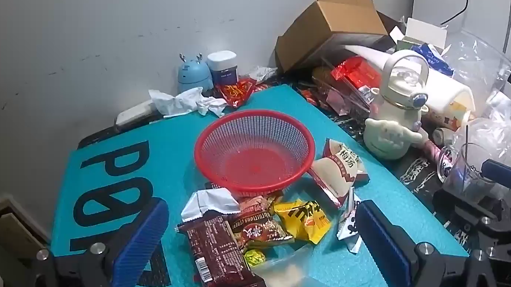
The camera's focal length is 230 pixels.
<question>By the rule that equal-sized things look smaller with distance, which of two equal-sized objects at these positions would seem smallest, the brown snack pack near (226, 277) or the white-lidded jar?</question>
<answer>The white-lidded jar</answer>
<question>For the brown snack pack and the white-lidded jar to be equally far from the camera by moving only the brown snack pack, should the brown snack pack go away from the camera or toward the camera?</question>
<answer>Away from the camera</answer>
